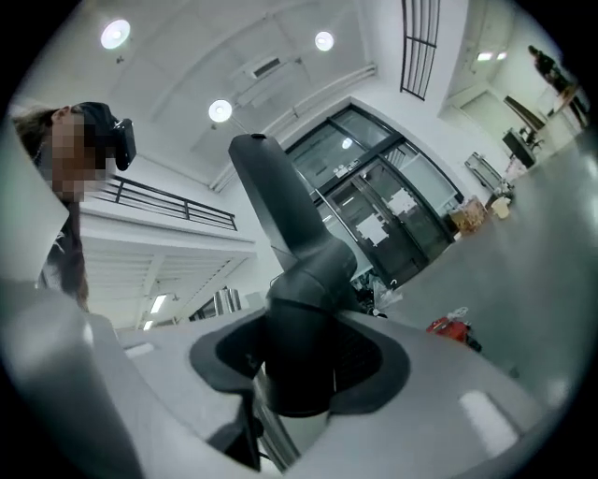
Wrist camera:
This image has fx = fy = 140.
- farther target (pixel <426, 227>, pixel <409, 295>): Pixel <426, 227>
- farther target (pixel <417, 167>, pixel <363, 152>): Pixel <363, 152>
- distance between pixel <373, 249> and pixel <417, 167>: 2.27 metres
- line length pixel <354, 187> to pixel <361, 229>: 0.99 metres
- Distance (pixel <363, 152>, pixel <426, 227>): 2.37 metres
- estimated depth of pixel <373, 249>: 2.73 metres
